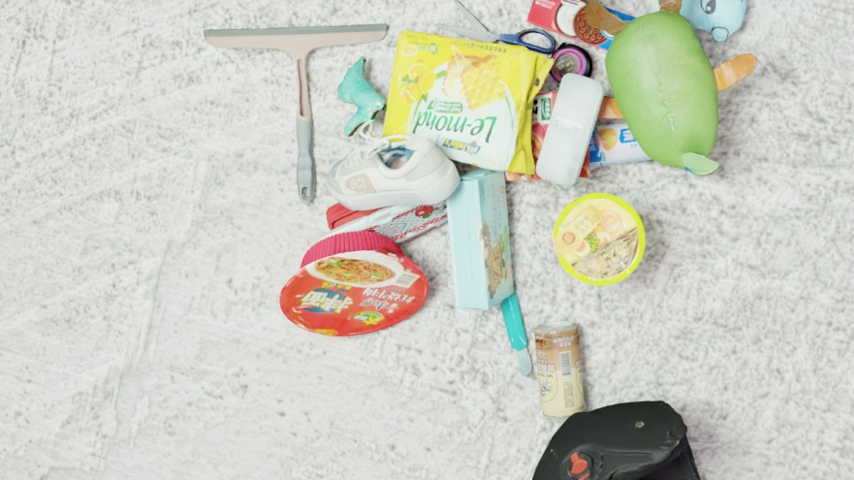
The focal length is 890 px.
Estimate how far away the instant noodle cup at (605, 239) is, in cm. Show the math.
Opposite edges: (552, 239), (646, 239)
True span ≈ 11.9 cm
Apparent span = 646 - 552 = 94 px
Depth = focal length · true span / apparent span = 890 · 11.9 / 94 = 112.7 cm
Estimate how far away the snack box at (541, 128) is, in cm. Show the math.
Opposite edges: (539, 94), (539, 180)
True span ≈ 11.1 cm
Apparent span = 180 - 94 = 86 px
Depth = focal length · true span / apparent span = 890 · 11.1 / 86 = 114.9 cm
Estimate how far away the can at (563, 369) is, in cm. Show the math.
Opposite edges: (555, 322), (563, 417)
True span ≈ 12.5 cm
Apparent span = √((563 - 555)² + (417 - 322)²) = 95 px
Depth = focal length · true span / apparent span = 890 · 12.5 / 95 = 117.1 cm
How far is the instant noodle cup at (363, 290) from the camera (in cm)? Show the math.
Opposite edges: (281, 288), (429, 288)
True span ≈ 19.5 cm
Apparent span = 429 - 281 = 148 px
Depth = focal length · true span / apparent span = 890 · 19.5 / 148 = 117.3 cm
